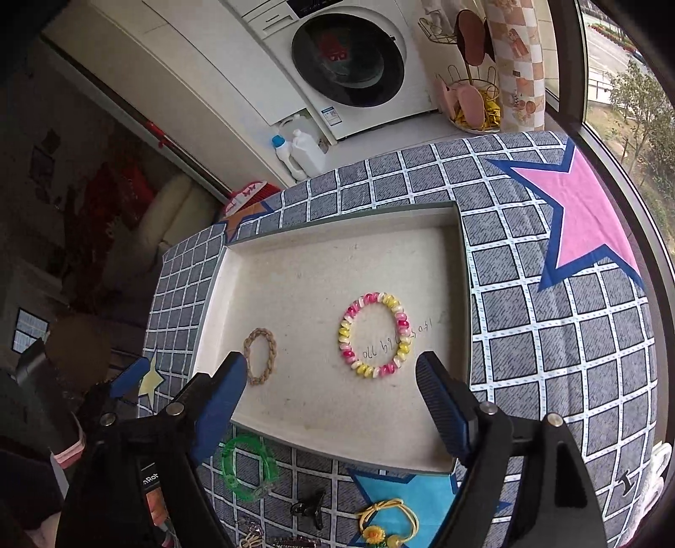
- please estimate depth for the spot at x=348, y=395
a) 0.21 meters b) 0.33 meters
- a
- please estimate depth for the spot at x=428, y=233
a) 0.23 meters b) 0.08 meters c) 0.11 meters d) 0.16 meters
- a
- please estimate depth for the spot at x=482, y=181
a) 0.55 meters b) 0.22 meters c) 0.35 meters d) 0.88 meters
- b
